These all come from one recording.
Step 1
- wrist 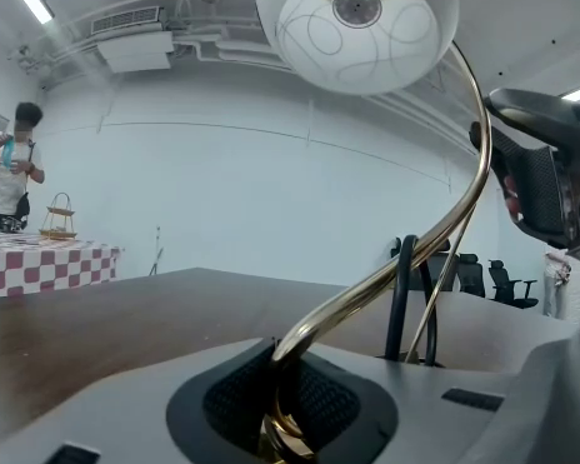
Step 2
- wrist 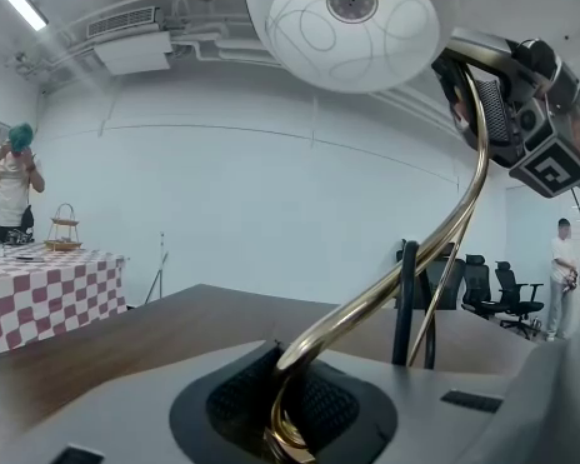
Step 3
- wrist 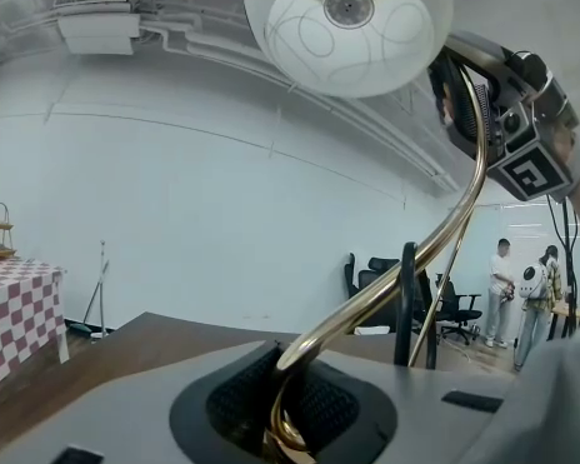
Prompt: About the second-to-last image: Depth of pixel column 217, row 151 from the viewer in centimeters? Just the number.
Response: 178

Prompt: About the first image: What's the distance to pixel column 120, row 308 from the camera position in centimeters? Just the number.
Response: 23

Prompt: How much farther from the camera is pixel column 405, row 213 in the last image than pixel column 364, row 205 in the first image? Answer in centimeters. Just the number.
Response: 82

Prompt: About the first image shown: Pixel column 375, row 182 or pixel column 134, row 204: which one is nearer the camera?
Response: pixel column 134, row 204

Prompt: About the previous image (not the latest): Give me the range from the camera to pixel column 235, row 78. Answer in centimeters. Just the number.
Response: 182

